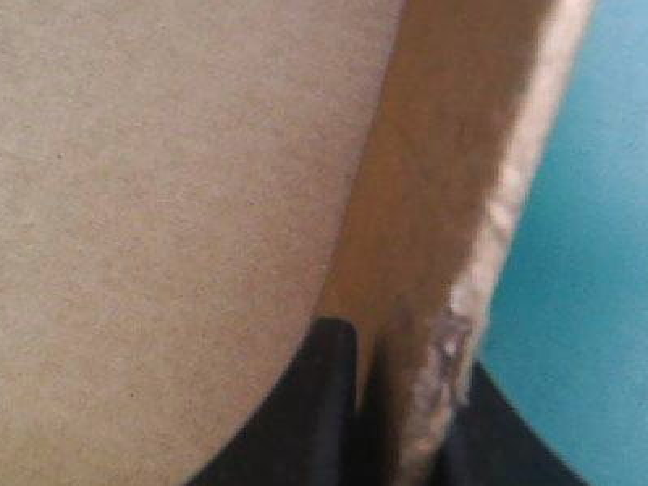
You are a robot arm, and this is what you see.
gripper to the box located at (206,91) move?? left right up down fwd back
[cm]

left by 4.2, up by 2.3, forward by 8.2

